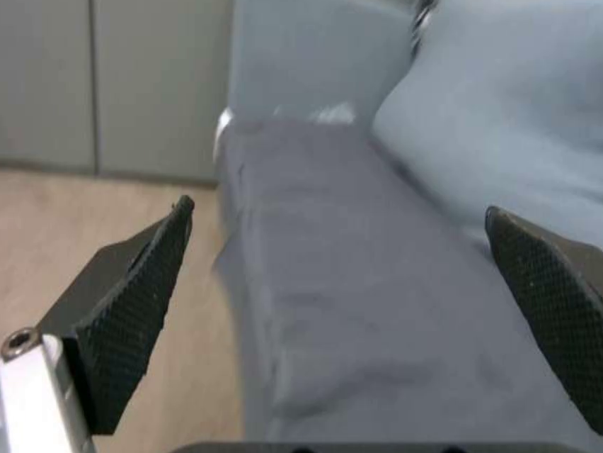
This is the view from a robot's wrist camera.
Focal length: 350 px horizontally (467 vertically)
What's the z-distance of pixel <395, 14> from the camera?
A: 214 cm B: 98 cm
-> B
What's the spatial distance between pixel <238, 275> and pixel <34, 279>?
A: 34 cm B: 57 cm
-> B
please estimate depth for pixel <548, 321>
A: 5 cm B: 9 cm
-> B
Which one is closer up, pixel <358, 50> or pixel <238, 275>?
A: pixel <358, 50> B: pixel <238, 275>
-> B
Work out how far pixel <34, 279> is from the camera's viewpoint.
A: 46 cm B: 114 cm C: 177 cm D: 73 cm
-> D
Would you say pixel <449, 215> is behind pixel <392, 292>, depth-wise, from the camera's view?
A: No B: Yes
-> B
